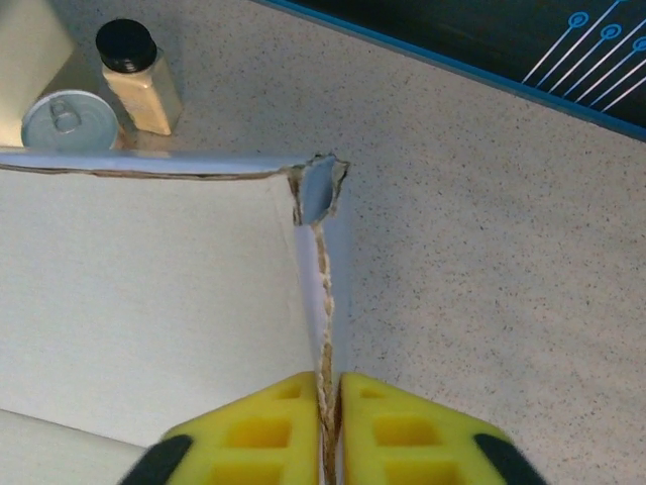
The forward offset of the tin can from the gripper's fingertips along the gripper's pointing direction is 27.5 centimeters.
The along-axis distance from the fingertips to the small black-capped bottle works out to 27.9 centimeters.
